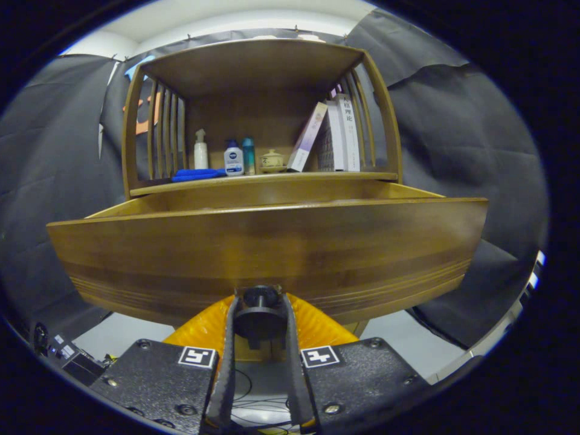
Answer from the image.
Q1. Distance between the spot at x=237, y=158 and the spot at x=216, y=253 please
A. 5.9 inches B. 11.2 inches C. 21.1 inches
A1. C. 21.1 inches

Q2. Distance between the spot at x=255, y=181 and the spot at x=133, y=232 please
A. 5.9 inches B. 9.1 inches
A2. B. 9.1 inches

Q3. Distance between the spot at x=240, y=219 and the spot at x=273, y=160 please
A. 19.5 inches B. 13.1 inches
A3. A. 19.5 inches

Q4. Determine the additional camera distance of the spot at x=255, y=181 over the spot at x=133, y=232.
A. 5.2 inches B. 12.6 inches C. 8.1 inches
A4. C. 8.1 inches

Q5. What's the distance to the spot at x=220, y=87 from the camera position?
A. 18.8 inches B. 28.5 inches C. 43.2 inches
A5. A. 18.8 inches

